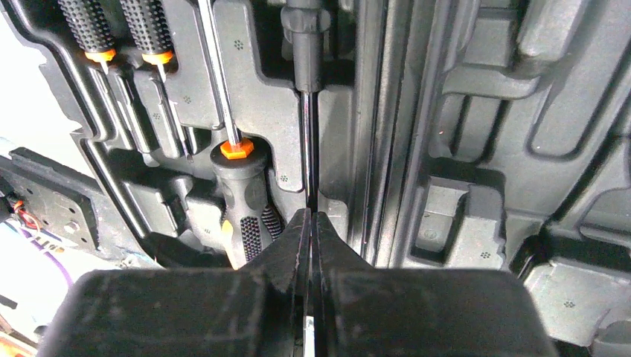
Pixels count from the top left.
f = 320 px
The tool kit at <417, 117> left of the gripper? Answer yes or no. No
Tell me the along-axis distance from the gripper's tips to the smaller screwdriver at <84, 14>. Close to 1.3 inches.
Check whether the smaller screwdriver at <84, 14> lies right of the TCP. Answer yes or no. No
